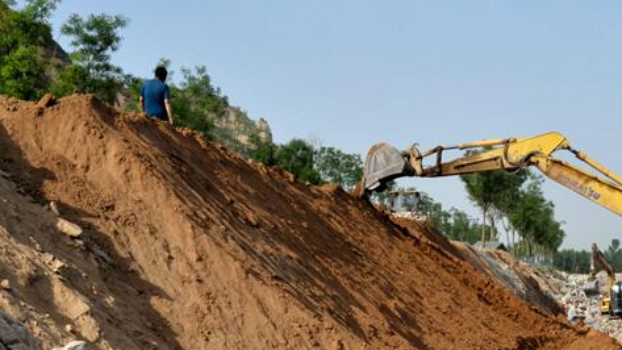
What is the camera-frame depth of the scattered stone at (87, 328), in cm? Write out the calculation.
Edge pixels: (77, 317), (98, 339)
True size across the line of sight ≈ 28.1 cm
Size in the image = √((98 - 77)² + (339 - 317)²) = 30 px
Focal length ≈ 870 px
Distance = focal length · true size / size in the image = 870 · 28.1 / 30 = 814.9 cm
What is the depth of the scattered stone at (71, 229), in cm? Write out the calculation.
Edge pixels: (55, 222), (82, 235)
True size across the line of sight ≈ 32.6 cm
Size in the image = √((82 - 55)² + (235 - 222)²) = 30 px
Distance = focal length · true size / size in the image = 870 · 32.6 / 30 = 945.4 cm
